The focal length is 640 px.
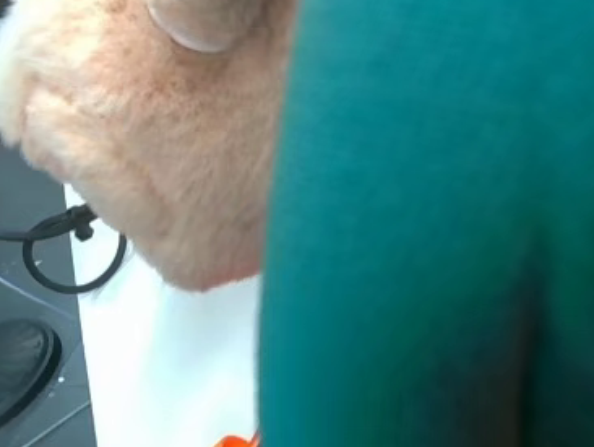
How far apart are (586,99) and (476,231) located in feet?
0.042

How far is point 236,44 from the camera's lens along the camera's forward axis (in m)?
0.093

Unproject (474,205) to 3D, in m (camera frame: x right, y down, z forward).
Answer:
(0.014, -0.001, 0.049)

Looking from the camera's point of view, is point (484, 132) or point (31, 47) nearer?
point (484, 132)

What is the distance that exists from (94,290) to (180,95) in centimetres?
32.8

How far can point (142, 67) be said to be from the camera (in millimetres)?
95

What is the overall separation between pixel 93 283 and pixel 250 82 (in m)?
0.332

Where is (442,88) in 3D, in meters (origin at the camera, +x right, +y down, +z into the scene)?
(0.012, -0.011, 0.051)

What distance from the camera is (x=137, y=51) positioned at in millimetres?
95

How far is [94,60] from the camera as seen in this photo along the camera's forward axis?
9.6cm

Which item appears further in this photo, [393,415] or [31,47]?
[31,47]

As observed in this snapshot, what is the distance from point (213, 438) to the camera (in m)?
0.282

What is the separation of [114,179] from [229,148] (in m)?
0.018

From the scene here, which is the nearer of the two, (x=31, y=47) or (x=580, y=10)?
(x=580, y=10)

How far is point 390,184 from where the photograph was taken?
51 millimetres

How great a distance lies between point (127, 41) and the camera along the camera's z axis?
9.5 cm

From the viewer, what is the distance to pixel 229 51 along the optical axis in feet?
0.307

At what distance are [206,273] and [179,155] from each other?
0.81 inches

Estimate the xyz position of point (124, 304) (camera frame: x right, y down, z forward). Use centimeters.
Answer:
(-9.9, 4.7, 37.7)

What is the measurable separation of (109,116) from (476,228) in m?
0.065

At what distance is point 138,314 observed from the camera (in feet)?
1.199
